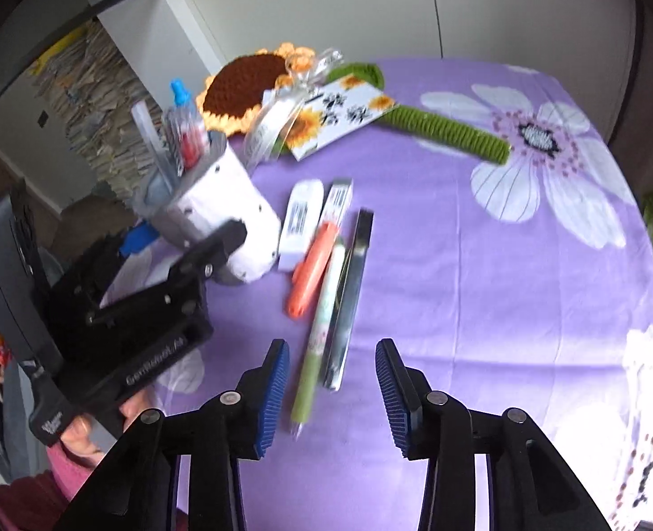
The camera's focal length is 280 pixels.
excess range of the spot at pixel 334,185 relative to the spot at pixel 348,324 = 5.1 cm
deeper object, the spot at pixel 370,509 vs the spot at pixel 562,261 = the spot at pixel 562,261
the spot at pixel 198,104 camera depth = 32.6 cm
